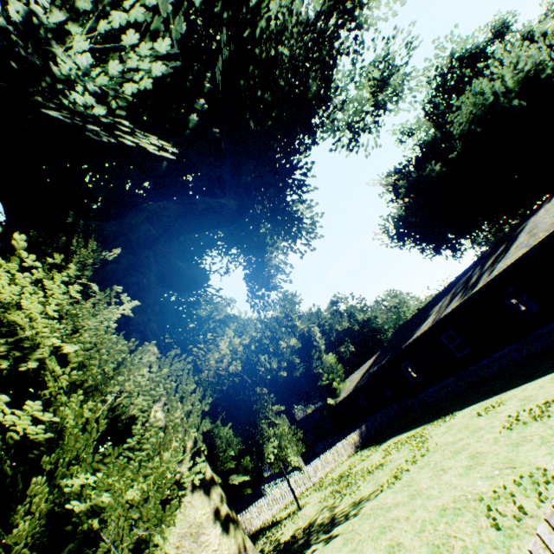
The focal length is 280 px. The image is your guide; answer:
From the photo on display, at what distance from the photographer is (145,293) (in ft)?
33.1

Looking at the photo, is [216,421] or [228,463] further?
[216,421]

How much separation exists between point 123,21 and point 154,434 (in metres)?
7.66

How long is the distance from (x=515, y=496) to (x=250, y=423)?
15640 mm

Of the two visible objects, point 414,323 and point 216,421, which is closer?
point 414,323

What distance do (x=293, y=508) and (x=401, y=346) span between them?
13.4 metres

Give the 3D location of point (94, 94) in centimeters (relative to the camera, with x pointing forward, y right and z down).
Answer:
(532, -350, -350)

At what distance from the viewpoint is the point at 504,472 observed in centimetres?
661

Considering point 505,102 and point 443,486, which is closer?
point 443,486

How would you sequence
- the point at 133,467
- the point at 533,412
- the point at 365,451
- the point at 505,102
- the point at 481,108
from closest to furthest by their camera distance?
the point at 133,467
the point at 533,412
the point at 365,451
the point at 505,102
the point at 481,108

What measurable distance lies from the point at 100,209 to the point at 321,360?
35722mm

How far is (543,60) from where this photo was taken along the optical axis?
20.7m

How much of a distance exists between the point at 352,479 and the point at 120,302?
49.6 ft

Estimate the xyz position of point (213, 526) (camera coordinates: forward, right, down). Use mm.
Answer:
(6164, -1416, 5557)

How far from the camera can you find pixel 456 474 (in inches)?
316

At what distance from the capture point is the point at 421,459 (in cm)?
1123

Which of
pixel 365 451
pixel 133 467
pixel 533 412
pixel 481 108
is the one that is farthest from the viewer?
pixel 481 108

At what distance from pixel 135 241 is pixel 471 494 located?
1298 cm

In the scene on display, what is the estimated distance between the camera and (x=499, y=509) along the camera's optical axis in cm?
546

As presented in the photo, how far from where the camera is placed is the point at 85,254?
16.6ft

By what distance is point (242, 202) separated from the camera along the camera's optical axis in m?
16.0

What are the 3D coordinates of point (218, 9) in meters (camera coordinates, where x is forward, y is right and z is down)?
(12.52, -2.64, -12.11)

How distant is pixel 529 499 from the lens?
17.1 ft
